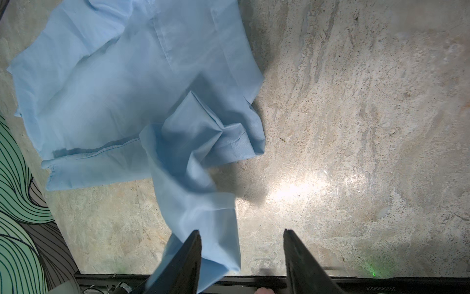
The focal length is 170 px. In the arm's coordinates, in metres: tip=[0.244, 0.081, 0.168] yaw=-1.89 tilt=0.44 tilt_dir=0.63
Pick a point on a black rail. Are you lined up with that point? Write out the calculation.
Black rail: at (407, 283)
Going straight down, the gripper lands at: (279, 157)
Gap right in the image: about 0.174 m
Gap up in the image: about -0.149 m
Image right, in the arm's axes = (cos(yaw), sin(yaw)) = (cos(-1.89), sin(-1.89)) = (-0.314, -0.949)
Image up, in the arm's axes = (-sin(yaw), cos(yaw)) = (0.949, -0.314)
Move = gap right * image right + gap up * image up = 0.174 * (-0.314, -0.949) + (-0.149) * (0.949, -0.314) = (-0.196, -0.118) m
Goal = tip + move = (0.244, 0.081) + (-0.196, -0.118) = (0.048, -0.037) m
Length of the move = sqrt((-0.196)^2 + (-0.118)^2) = 0.229 m
Lined up (within 0.02 m)? 0.229 >= 0.02, so no
